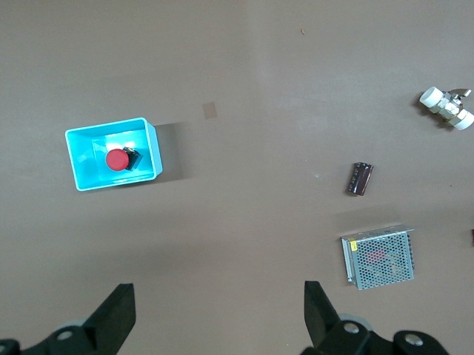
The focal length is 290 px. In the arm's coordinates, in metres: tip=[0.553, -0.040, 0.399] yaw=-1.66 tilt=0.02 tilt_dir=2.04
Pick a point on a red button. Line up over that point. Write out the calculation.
Red button: pixel (117, 160)
Going straight down, the gripper lands at: (238, 191)
Gap right in the picture ≈ -0.203 m
Gap up in the picture ≈ 0.067 m
Picture right, in the arm's axes = (cos(yaw), sin(yaw)) = (cos(-1.66), sin(-1.66)) = (-0.089, -0.996)
Picture up, in the arm's axes = (-sin(yaw), cos(yaw)) = (0.996, -0.089)
Move = gap right * picture right + gap up * picture up = -0.203 * (-0.089, -0.996) + 0.067 * (0.996, -0.089) = (0.085, 0.196) m
Goal = tip + move = (0.553, -0.040) + (0.085, 0.196) = (0.638, 0.156) m
Length of the move = sqrt(0.085^2 + 0.196^2) = 0.214 m
Lined up before the move (within 0.02 m)? 0.214 >= 0.02, so no
